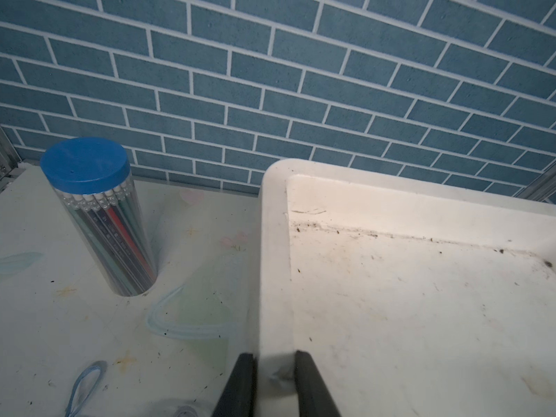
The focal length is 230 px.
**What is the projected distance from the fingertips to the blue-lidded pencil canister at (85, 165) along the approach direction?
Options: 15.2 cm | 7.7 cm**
15.2 cm

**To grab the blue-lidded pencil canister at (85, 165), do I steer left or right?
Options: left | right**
left

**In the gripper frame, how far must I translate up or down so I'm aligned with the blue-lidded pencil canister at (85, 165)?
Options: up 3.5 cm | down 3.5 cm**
up 3.5 cm

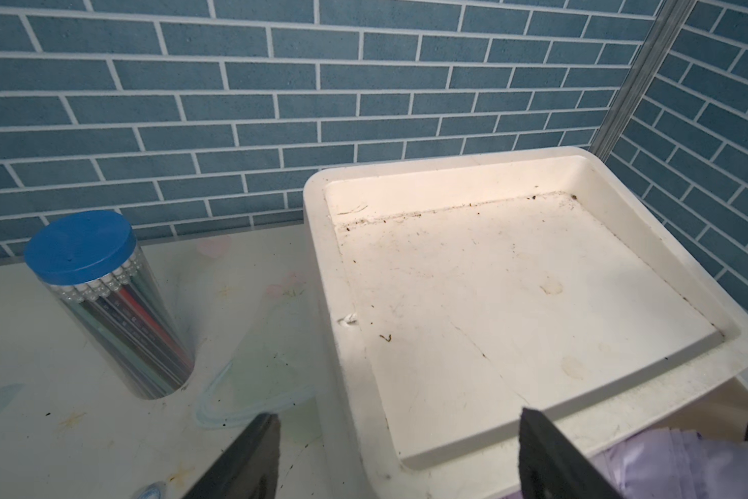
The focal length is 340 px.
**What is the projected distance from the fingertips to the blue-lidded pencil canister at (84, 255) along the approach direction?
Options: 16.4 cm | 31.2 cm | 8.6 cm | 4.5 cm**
16.4 cm

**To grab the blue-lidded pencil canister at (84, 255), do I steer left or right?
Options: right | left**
left

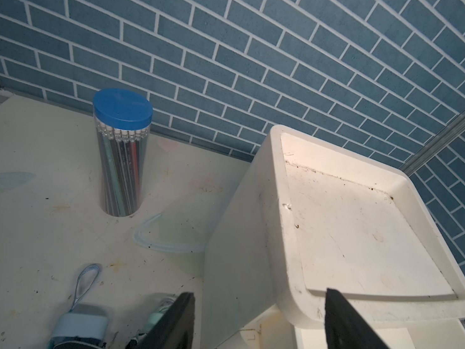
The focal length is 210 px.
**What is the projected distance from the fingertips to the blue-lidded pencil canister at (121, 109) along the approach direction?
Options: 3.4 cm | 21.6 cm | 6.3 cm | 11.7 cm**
21.6 cm

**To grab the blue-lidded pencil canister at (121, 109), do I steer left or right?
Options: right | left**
left

